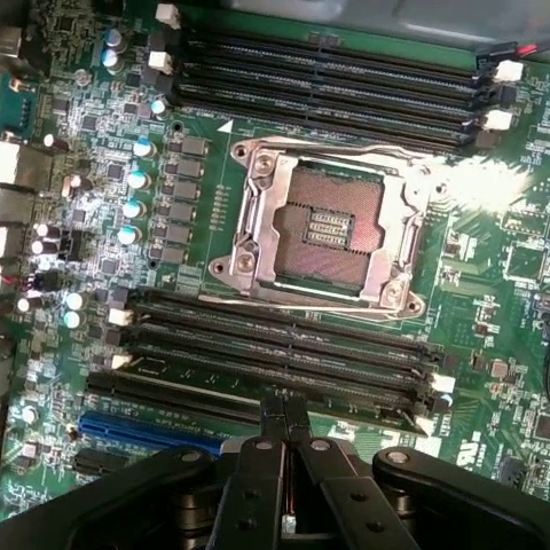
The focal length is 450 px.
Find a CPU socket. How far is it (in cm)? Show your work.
Pixel: (331, 218)
Opposite edges: (238, 219), (418, 235)
Apparent span = sqrt((418 - 238)**2 + (235 - 219)**2) = 181 px
Real span ~ 8.2 cm
Depth = focal length * real span / apparent span = 450 * 8.2 / 181 = 20.4 cm
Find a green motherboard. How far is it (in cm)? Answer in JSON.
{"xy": [519, 241], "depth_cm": 20.4}
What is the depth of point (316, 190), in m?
0.208
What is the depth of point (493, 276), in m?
0.206
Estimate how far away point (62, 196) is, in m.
0.220
